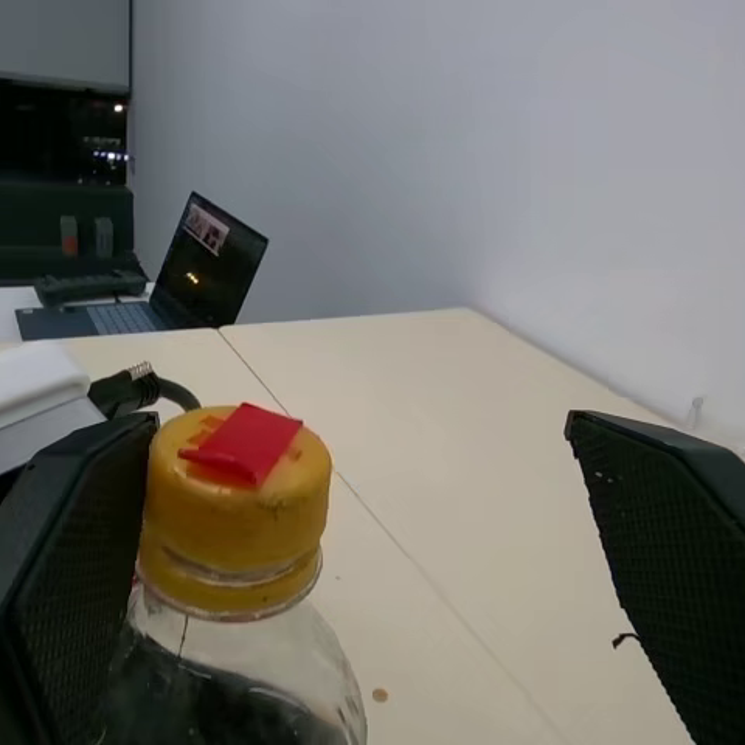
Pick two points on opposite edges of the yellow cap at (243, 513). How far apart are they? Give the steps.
Actual size ≈ 2.6 cm
Edges: (145, 503), (324, 522)
Apparent size = √((324 − 145)² + (522 − 503)²) = 180 px
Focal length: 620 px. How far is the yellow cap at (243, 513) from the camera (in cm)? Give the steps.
Depth = focal length × actual size ÷ apparent size = 620 × 2.6 ÷ 180 = 9.0 cm
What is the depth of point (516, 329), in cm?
81.3
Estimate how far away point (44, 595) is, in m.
0.061
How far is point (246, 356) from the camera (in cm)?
66.1
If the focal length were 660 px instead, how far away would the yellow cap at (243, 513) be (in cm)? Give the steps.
Depth = focal length × actual size ÷ apparent size = 660 × 2.6 ÷ 180 = 9.5 cm
